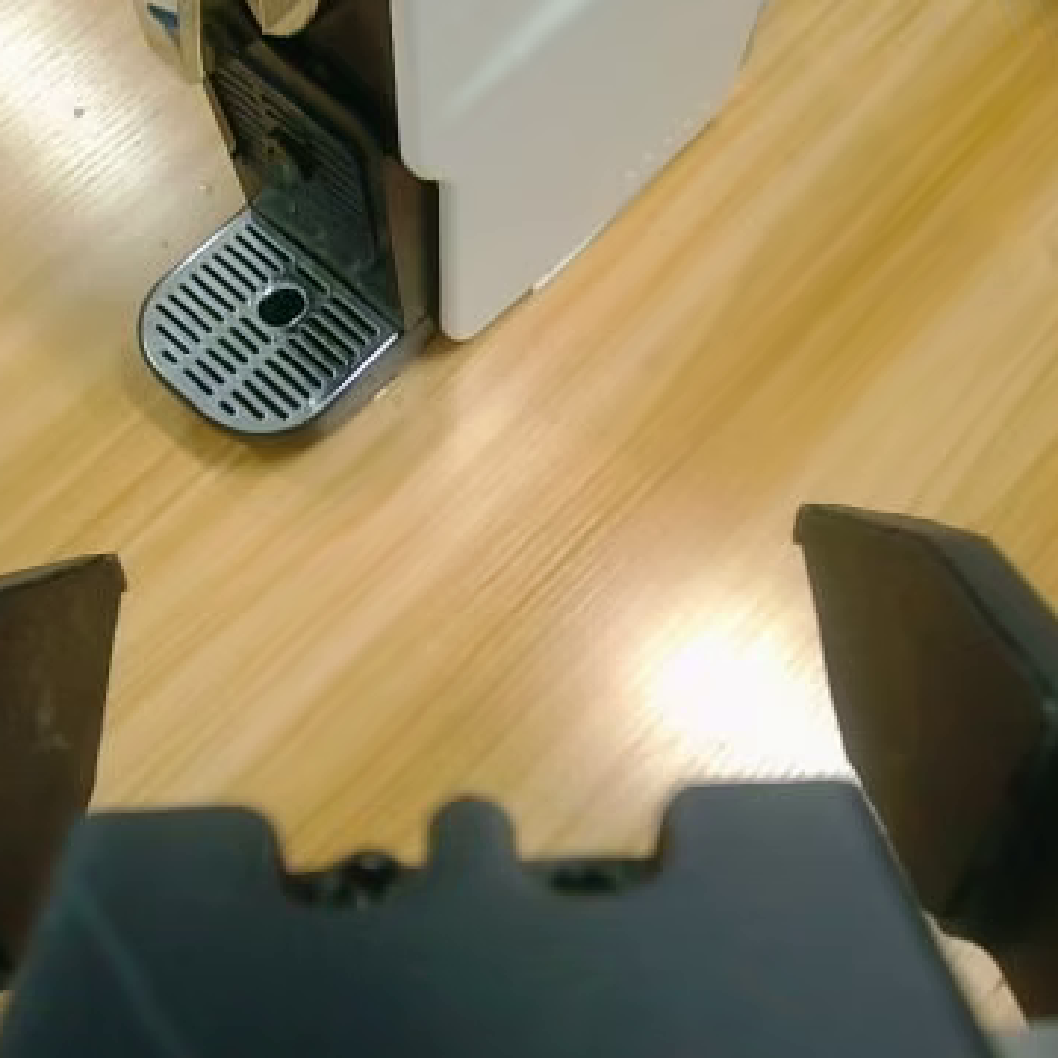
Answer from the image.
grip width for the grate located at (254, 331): 8.3 cm
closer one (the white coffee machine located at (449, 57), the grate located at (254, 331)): The white coffee machine
